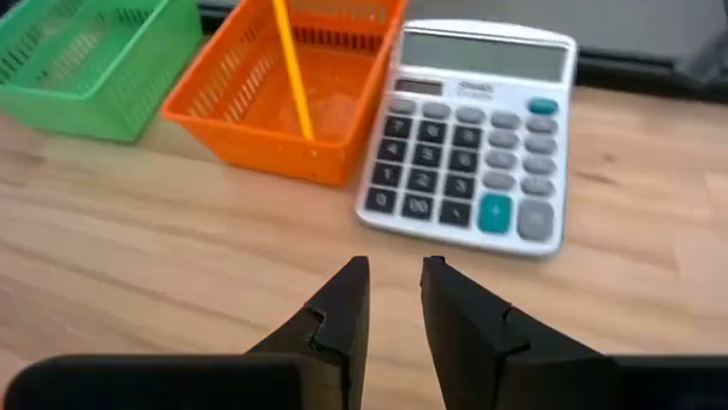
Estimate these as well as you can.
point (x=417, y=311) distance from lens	8.3 in.
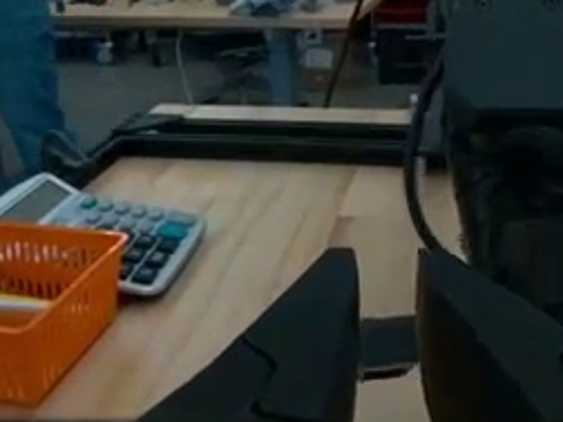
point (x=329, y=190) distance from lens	25.9 in.
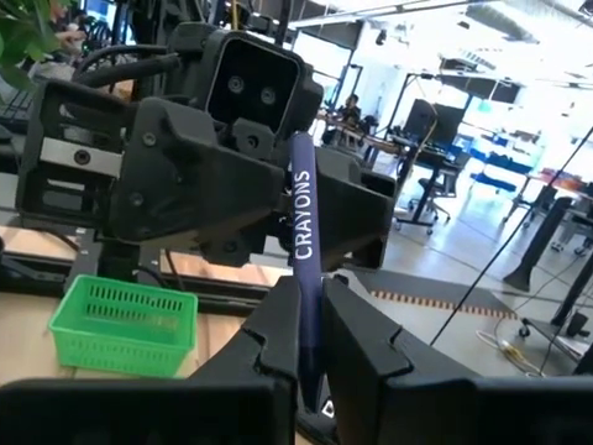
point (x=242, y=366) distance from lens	2.4 in.
